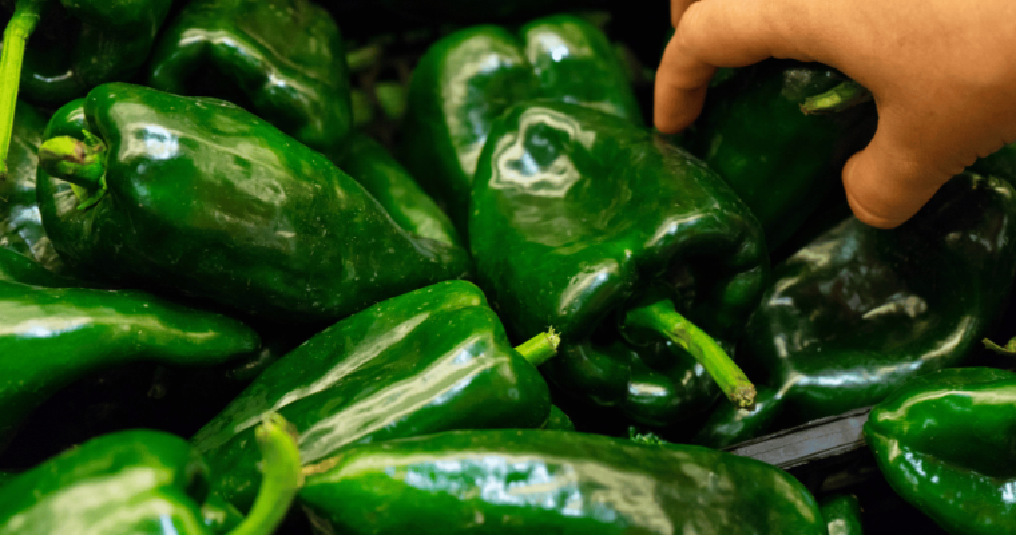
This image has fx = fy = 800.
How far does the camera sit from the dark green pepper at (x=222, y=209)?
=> Approx. 20.0 centimetres.
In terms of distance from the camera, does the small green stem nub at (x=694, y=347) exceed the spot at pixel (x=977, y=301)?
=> Nope.
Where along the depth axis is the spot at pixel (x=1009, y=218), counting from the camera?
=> Approx. 25.1 centimetres.
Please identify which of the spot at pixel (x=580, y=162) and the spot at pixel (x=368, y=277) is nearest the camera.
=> The spot at pixel (x=368, y=277).
